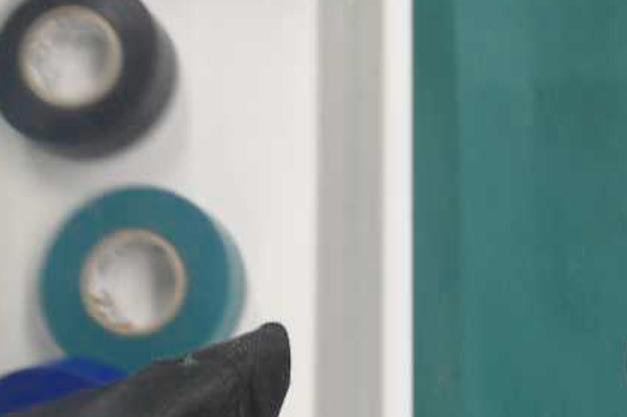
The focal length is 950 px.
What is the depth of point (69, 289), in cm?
34.4
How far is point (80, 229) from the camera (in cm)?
34.6
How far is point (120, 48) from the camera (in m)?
0.352
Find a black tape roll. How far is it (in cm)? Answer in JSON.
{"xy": [95, 126], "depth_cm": 35.3}
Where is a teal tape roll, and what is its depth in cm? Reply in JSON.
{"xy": [154, 215], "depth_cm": 34.4}
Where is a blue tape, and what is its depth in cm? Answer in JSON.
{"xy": [21, 390], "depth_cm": 32.8}
